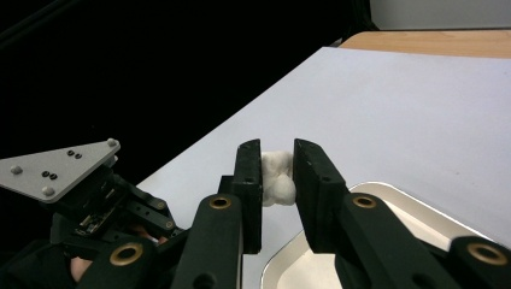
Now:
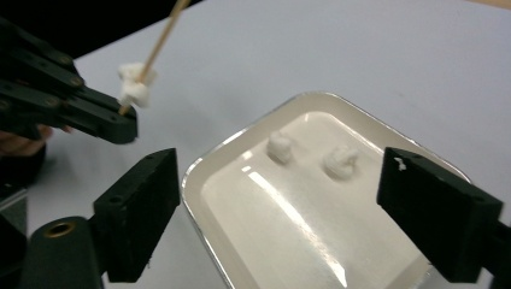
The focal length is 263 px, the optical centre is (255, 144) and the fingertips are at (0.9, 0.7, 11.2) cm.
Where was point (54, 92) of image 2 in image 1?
[159, 232]
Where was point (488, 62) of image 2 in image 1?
out of view
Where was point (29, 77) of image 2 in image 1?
[142, 223]
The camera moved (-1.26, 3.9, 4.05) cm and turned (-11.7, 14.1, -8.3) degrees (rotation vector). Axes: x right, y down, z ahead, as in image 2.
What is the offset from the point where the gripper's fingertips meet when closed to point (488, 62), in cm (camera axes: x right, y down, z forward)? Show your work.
Same point in image 1: out of view, so can't triangulate
Depth: about 23.4 cm
Right of the camera: about 21.0 cm
Down from the camera: about -7.4 cm
From the fingertips = (right, down, depth) - fingertips = (21.0, -7.4, 23.4) - (0.9, 0.7, 11.2) = (20.1, -8.1, 12.2) cm
Would the fingertips close on that exact spot? no
